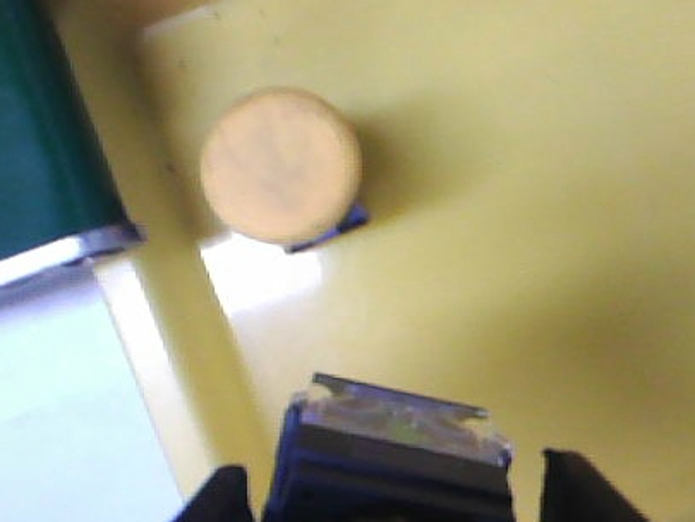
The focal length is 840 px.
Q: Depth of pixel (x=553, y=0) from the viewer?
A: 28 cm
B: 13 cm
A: A
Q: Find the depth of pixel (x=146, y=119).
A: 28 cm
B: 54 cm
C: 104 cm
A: A
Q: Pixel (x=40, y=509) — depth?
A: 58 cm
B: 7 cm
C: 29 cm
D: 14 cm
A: C
